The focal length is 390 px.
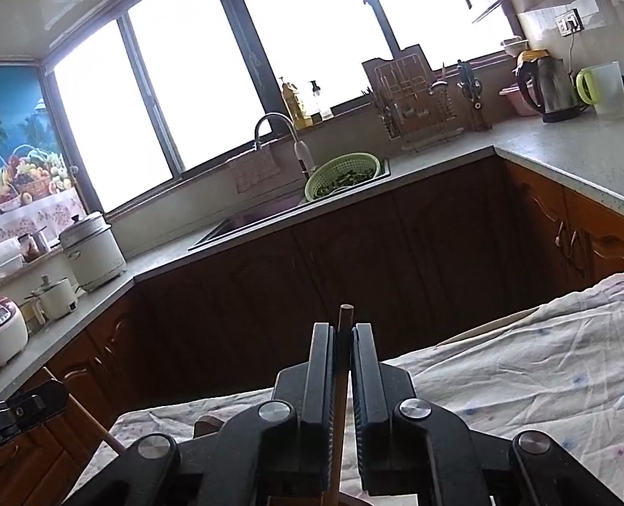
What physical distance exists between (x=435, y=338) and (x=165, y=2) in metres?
2.19

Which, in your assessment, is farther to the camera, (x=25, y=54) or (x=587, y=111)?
(x=25, y=54)

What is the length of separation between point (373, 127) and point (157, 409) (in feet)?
4.72

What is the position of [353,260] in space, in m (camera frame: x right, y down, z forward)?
(0.139, 0.025, 1.297)

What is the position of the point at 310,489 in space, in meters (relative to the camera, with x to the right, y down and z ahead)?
(-0.001, 0.047, 0.067)

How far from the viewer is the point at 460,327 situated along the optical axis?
52.31 inches

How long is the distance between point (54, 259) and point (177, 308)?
81.0 centimetres

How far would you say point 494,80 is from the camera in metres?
1.40

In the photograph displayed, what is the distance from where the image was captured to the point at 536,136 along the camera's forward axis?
96.5 cm

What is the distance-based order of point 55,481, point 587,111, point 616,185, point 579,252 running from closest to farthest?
point 616,185 < point 579,252 < point 55,481 < point 587,111

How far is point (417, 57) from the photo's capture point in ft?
4.68

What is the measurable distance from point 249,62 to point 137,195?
1.02 metres

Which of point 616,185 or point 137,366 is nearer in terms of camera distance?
point 616,185

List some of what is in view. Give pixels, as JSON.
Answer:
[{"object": "brown wooden chopstick", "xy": [344, 315]}]

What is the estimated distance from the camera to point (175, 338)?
153.9 cm

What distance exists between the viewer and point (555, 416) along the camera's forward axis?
264mm

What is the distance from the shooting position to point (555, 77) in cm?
100.3

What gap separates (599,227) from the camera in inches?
21.97
